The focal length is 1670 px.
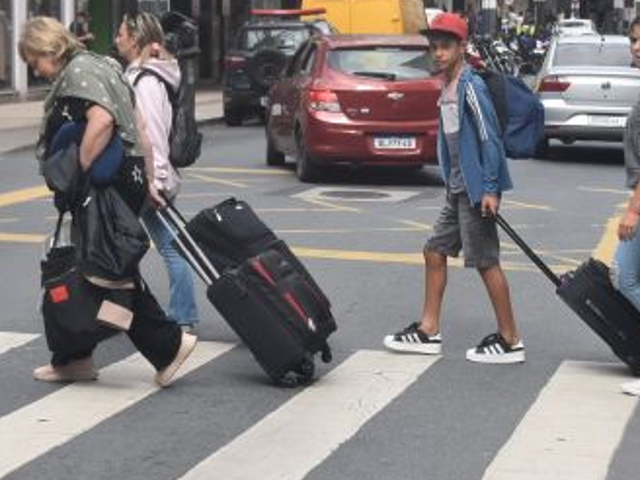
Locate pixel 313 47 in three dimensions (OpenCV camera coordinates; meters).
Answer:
(-0.08, -2.12, 18.40)

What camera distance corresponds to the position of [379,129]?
17.3 m

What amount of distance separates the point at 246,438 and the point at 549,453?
50.9 inches

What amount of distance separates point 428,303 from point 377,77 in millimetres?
8764

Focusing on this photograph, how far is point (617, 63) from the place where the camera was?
830 inches

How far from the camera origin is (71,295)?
8.00 meters

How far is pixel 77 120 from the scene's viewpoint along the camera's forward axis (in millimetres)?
7986

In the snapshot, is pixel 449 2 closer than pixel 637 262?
No

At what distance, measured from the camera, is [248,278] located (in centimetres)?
822

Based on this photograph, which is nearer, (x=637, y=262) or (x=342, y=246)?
(x=637, y=262)

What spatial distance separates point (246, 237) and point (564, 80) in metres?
12.5

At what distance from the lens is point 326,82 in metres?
17.6

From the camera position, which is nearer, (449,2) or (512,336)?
(512,336)

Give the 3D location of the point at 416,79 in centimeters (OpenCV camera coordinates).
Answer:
(102, -170, 1761)

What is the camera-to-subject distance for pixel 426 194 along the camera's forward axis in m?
16.9

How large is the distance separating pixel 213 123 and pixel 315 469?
73.3 ft

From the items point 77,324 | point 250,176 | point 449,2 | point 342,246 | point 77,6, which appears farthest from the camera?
point 449,2

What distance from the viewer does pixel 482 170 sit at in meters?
8.59

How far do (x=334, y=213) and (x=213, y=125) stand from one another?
13537mm

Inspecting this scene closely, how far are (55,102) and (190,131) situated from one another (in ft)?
4.58

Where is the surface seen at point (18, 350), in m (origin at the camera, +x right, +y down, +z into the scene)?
(-1.64, 0.60, 9.18)

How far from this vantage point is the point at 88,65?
8002 mm

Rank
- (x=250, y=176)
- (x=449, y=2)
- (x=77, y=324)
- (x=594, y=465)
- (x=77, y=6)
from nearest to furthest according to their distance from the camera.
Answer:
(x=594, y=465) → (x=77, y=324) → (x=250, y=176) → (x=77, y=6) → (x=449, y=2)
